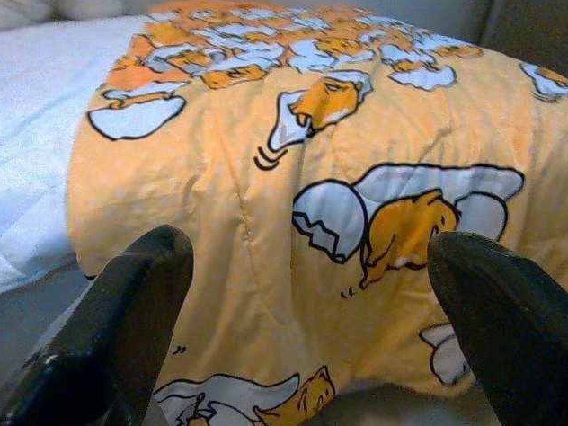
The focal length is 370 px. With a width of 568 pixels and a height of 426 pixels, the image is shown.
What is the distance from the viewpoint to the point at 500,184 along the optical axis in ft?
1.533

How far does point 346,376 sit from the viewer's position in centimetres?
59.5

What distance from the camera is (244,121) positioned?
1.552 feet

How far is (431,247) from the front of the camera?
0.102 metres

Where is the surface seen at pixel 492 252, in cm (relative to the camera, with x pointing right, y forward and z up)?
(4.6, 8.0, -0.9)

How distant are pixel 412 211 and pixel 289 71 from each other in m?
0.355

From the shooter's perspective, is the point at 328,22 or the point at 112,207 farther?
the point at 328,22

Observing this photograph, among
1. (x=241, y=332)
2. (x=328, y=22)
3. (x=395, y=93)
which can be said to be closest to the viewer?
(x=241, y=332)

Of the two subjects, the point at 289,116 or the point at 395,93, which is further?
the point at 395,93

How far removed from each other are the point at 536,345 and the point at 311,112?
0.448 metres

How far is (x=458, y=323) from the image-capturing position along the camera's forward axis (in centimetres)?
9.0

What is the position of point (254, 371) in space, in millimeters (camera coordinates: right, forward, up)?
(-40, 501, -218)

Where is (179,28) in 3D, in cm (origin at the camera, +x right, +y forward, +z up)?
(-29.1, 100.3, 51.3)

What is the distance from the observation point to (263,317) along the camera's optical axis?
46.0 centimetres

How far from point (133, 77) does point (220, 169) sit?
369 millimetres

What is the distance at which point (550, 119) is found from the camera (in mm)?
516

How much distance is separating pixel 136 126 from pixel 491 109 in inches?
19.55

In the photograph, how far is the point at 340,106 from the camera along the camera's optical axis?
51.4 cm

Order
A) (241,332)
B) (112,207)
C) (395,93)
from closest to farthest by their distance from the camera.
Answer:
(112,207) < (241,332) < (395,93)

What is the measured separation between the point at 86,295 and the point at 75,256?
39.7 cm

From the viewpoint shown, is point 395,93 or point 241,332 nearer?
point 241,332

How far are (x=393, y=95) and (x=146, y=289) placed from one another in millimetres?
556

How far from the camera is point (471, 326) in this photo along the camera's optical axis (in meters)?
0.084
